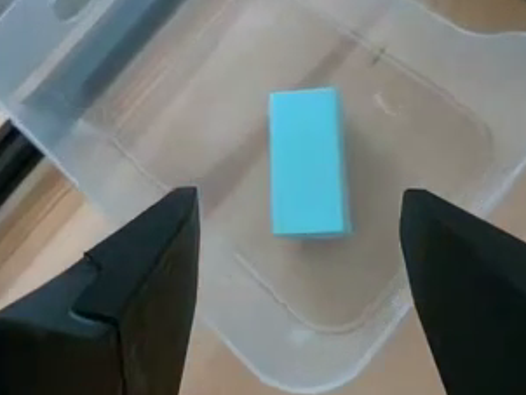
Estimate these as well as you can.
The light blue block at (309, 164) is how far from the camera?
Roughly 228 mm from the viewpoint.
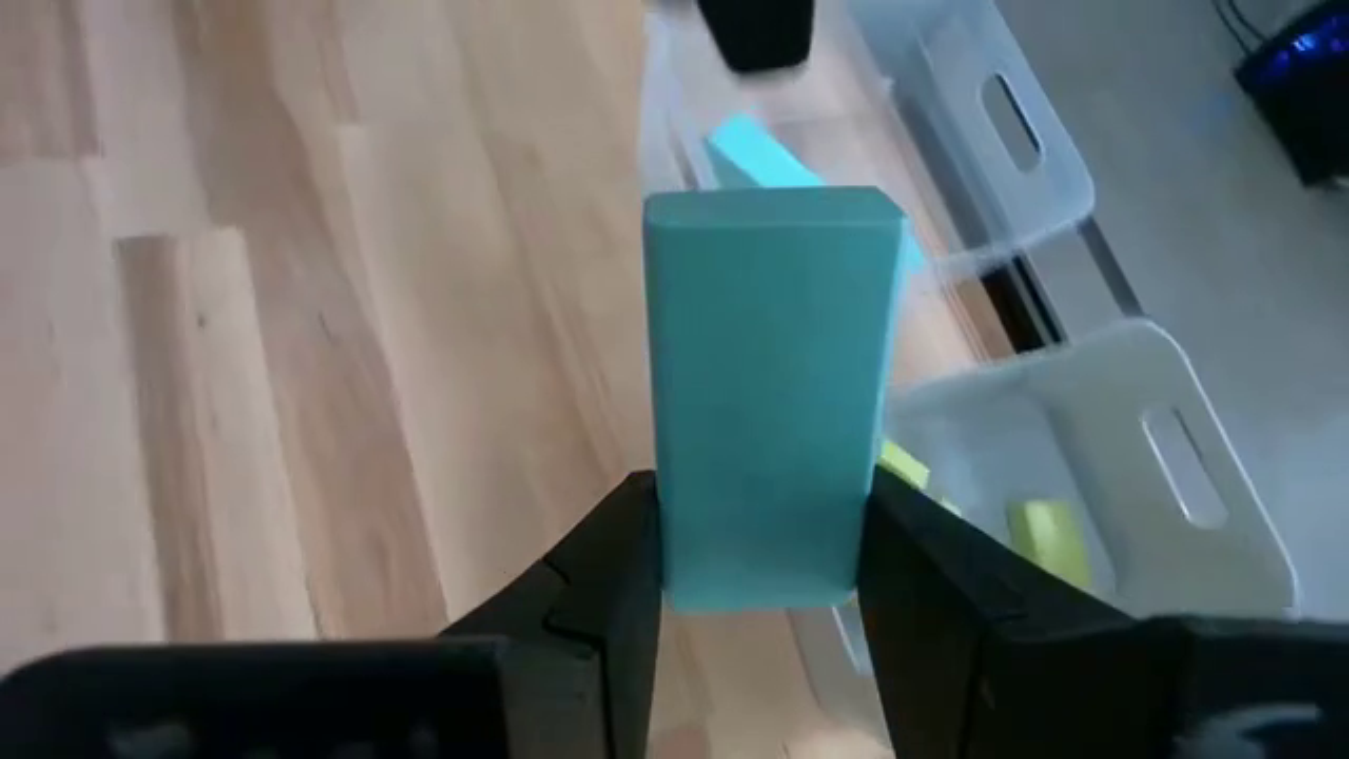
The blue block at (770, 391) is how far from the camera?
Roughly 85 mm from the viewpoint.
